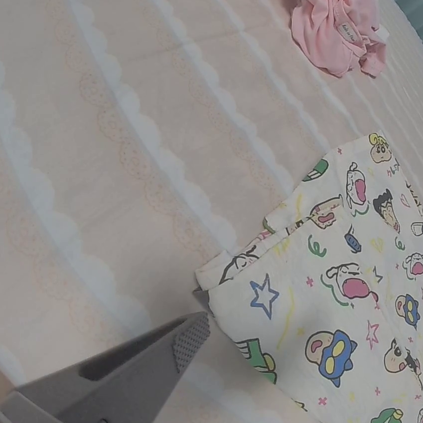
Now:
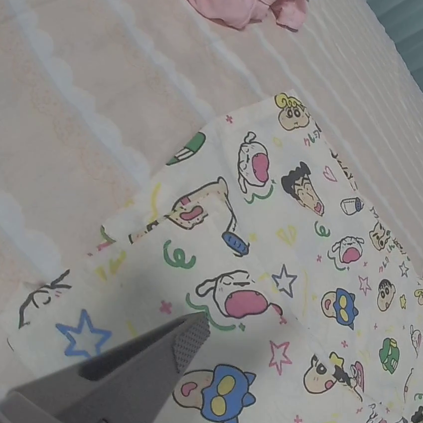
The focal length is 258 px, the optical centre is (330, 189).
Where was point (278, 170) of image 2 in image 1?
[371, 193]
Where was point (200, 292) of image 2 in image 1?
[328, 275]
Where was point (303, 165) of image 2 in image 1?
[387, 191]
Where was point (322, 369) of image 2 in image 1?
[398, 352]
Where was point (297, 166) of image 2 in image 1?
[384, 192]
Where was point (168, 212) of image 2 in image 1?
[309, 215]
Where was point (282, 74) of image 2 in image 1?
[369, 116]
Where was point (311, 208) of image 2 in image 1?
[392, 226]
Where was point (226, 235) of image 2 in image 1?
[347, 236]
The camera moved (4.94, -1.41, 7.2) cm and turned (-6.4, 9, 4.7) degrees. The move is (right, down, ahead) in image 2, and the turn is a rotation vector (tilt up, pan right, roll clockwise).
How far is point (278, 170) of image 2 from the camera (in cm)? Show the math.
Same point in image 1: (371, 193)
Lens distortion: small
Without the rotation = (371, 193) rotated by (6.4, -9, -4.7) degrees = (329, 163)
Shift in x = 329 − 278 = 51 px
Pixels from centre = 329 − 330 = -1 px
Depth = (focal length × move right − pixels from centre × move ahead) / shift = (258 × 4.94 − (-1) × 7.2) / 51 = (1274.52 − (-7.2)) / 51 = 1281.72 / 51 = 25.1 cm
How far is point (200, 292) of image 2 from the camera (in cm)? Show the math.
Same point in image 1: (328, 275)
Lens distortion: too large to triangulate
Depth ≈ 14.1 cm
